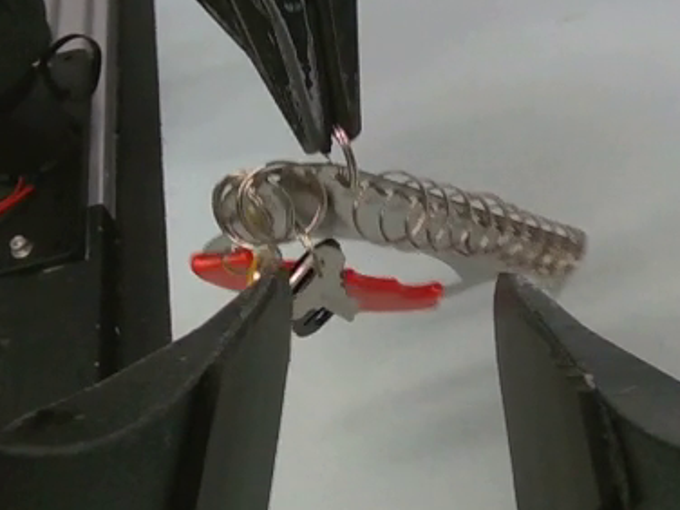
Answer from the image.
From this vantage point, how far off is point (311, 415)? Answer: roughly 37.7 cm
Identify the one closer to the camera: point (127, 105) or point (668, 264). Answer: point (668, 264)
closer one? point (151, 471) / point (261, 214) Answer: point (151, 471)
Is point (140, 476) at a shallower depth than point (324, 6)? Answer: yes
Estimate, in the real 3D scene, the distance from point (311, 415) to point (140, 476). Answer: roughly 31.8 cm
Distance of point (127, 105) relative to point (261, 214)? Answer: roughly 38.8 cm
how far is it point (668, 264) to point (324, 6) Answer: roughly 30.9 cm
